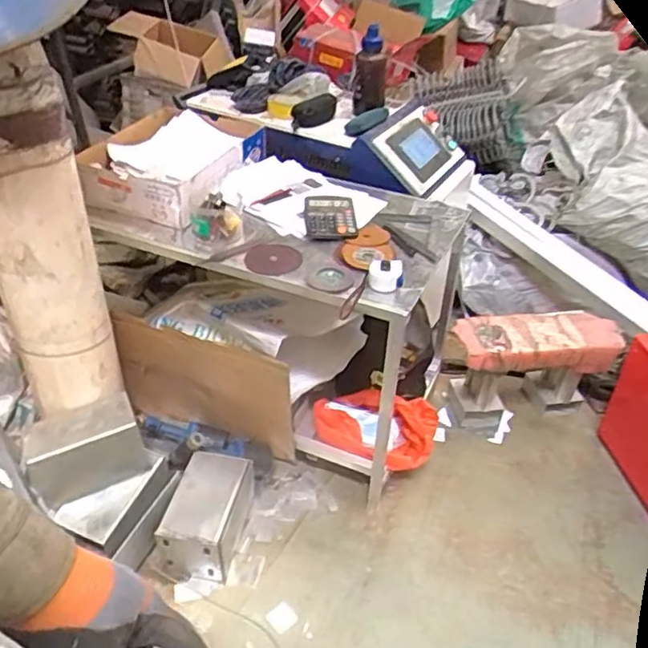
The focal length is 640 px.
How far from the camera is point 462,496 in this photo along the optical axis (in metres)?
1.58

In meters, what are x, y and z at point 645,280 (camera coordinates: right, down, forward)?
(0.967, -0.131, 1.927)

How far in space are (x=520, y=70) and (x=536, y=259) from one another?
726 millimetres

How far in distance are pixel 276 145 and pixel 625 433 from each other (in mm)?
1285

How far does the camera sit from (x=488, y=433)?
172.3 cm

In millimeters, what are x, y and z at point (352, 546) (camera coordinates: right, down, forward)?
(65, 511, 1473)

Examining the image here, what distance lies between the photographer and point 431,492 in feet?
5.22

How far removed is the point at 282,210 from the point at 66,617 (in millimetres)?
1152

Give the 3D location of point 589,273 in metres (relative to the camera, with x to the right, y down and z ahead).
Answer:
(0.797, -0.153, 1.923)

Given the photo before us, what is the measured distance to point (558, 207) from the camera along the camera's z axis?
6.376 ft

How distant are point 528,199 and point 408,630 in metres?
1.32

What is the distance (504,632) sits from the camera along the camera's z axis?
1311 millimetres

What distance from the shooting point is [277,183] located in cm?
160.1

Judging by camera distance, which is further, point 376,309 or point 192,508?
point 192,508

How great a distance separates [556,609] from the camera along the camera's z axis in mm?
1358

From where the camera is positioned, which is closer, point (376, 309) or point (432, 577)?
point (376, 309)

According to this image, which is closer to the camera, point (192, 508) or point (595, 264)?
point (192, 508)

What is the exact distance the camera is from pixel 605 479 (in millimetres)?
1638

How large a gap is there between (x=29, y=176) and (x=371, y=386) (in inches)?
34.92

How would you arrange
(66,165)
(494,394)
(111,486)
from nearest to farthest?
(66,165) → (111,486) → (494,394)

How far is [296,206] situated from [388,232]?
23.5 centimetres

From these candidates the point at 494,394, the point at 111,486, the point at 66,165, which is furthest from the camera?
the point at 494,394

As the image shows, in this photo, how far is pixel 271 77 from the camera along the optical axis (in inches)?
70.01
